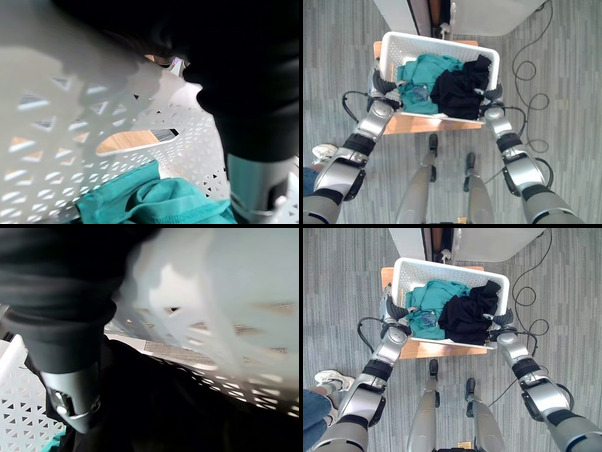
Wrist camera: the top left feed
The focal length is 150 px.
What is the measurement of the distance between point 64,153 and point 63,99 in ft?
0.10

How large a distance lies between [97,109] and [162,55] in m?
0.04

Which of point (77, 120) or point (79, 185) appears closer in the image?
point (77, 120)

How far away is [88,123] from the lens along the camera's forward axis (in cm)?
7.6

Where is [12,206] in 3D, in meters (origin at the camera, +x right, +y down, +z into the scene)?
(-0.072, 0.049, 0.077)

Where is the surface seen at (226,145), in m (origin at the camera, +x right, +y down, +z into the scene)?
(0.037, 0.016, 0.071)

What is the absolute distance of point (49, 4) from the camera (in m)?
0.05

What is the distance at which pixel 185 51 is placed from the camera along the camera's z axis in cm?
6.2

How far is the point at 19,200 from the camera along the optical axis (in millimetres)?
78

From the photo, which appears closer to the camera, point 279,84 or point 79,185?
point 279,84

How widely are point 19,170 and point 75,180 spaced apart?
0.04 metres

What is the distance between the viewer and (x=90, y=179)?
11.1 centimetres

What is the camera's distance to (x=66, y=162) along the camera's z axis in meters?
0.08

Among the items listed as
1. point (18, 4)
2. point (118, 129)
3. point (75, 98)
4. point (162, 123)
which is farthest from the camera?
point (162, 123)

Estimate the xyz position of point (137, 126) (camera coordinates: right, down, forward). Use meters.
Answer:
(-0.008, 0.010, 0.103)

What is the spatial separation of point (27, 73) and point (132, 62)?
1.51 inches

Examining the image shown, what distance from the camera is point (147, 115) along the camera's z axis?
0.331 ft

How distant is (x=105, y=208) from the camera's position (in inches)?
4.70

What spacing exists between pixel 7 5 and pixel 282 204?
0.13 m

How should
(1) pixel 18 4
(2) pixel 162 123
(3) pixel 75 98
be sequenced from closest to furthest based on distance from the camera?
(1) pixel 18 4 → (3) pixel 75 98 → (2) pixel 162 123

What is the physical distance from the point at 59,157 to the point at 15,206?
37 mm

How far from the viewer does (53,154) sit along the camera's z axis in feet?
0.24

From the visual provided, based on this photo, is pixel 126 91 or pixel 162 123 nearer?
pixel 126 91
